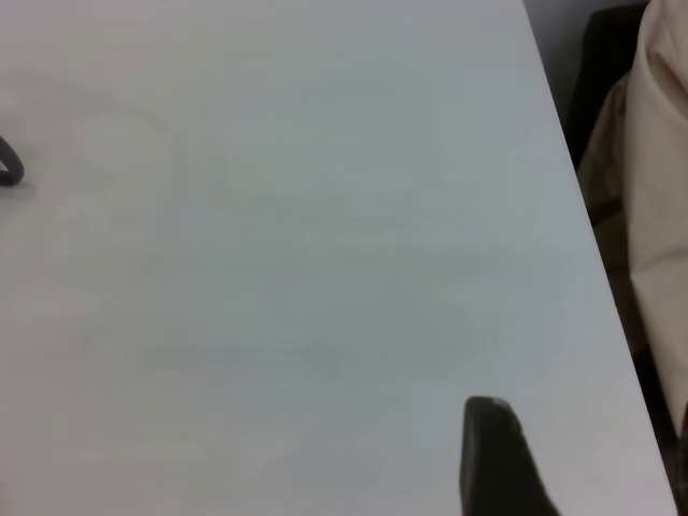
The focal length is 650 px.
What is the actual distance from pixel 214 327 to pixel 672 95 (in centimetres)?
47.4

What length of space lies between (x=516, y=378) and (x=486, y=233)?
0.13 meters

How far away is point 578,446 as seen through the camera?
0.47 meters

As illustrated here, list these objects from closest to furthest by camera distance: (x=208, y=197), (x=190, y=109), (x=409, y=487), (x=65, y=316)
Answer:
(x=409, y=487) → (x=65, y=316) → (x=208, y=197) → (x=190, y=109)

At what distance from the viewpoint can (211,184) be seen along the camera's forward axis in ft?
1.91

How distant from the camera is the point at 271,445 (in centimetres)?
46.4

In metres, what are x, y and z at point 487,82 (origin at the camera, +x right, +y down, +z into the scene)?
(0.151, -0.184, 0.666)

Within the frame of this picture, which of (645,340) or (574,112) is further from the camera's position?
(574,112)

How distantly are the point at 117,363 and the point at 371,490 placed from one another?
20.7 cm

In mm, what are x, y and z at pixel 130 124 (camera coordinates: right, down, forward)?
(-193, -130, 613)

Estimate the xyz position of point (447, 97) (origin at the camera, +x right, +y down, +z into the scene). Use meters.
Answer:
(0.109, -0.166, 0.652)

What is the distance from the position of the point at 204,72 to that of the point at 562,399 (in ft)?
1.47

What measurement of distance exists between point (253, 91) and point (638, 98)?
374 mm

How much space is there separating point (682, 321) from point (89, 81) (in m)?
0.60

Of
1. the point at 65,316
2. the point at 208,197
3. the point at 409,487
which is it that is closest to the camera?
the point at 409,487

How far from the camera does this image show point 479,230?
0.57 m

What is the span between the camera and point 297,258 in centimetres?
54.6

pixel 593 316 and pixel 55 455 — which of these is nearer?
pixel 55 455

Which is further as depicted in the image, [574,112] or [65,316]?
[574,112]

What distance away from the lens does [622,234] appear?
0.70m

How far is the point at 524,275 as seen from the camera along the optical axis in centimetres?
54.7

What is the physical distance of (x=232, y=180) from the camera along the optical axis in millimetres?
585

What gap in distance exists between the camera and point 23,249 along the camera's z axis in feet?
1.76
